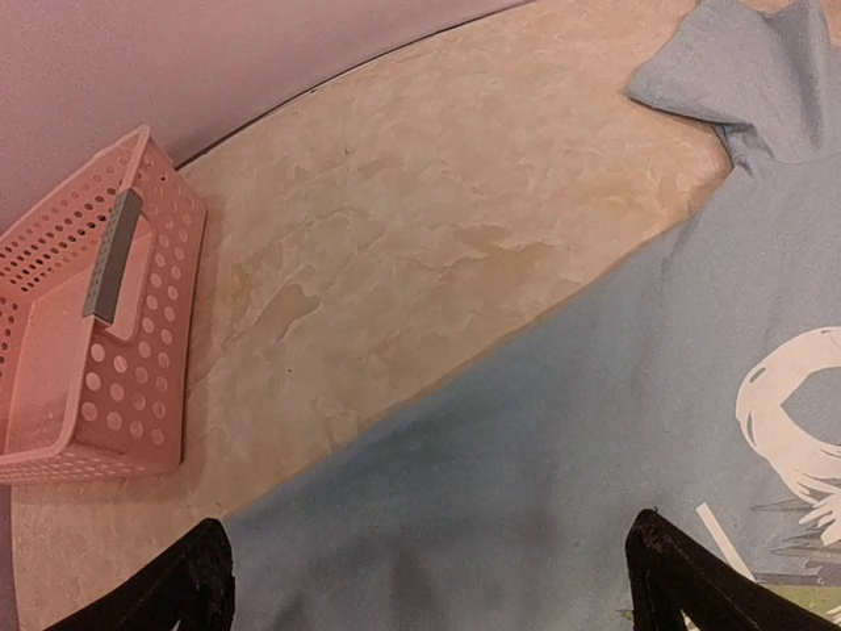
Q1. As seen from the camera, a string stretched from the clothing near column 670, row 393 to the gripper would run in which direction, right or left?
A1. Left.

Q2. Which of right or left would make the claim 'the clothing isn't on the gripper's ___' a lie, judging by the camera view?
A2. Right.

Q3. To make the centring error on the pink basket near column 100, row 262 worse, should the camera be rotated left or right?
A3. Right.

